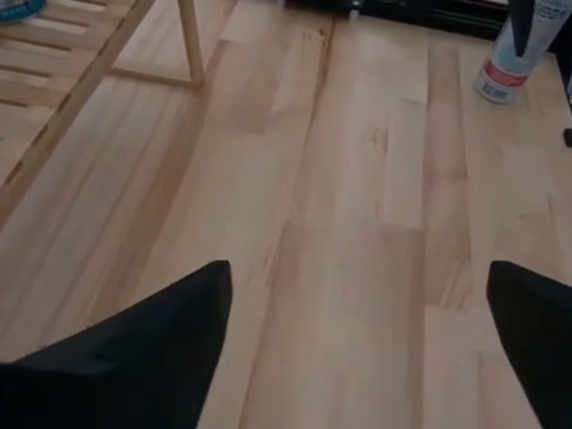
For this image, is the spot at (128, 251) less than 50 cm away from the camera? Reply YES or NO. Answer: YES
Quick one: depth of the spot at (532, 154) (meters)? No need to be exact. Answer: Somewhere near 0.49 m.
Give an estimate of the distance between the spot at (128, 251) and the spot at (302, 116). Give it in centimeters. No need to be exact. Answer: My estimate is 24 cm.
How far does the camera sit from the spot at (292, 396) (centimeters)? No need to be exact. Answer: It's about 34 cm away.
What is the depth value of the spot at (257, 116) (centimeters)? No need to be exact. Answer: I'd say 50 cm.
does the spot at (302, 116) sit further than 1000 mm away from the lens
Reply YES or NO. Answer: NO
